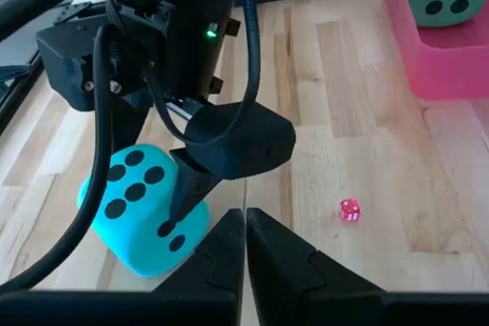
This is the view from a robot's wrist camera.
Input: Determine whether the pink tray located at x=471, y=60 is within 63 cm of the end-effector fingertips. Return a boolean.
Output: true
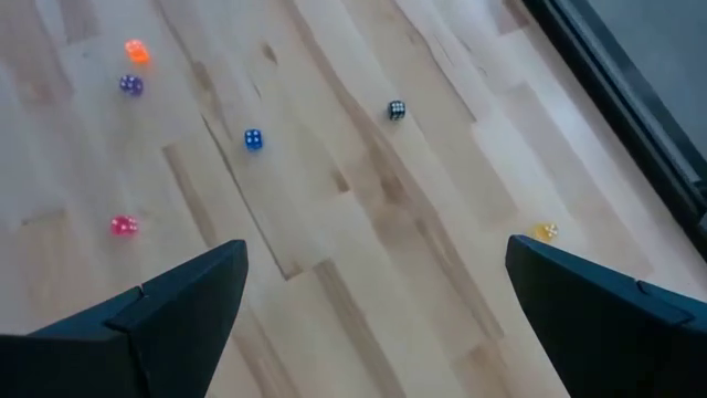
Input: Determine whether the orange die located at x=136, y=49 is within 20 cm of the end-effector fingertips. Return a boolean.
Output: false
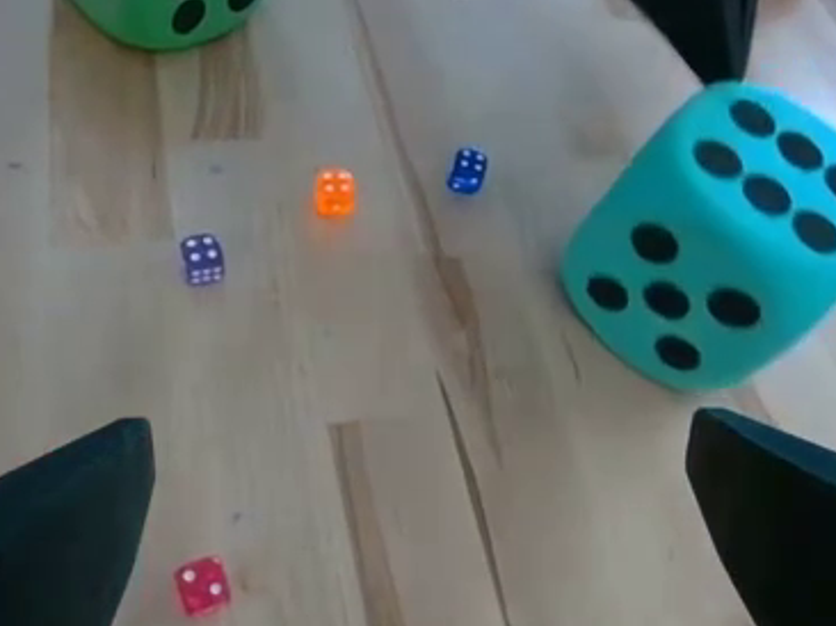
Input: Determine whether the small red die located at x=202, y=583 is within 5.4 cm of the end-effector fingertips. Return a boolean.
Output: false
